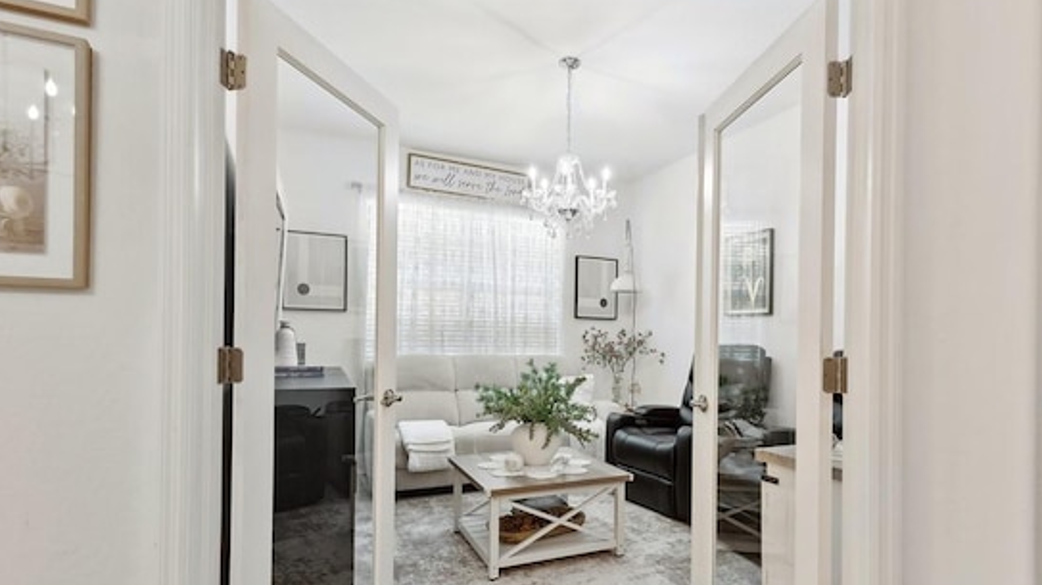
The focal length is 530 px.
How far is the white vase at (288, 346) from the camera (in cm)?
167.3
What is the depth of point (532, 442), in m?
3.002
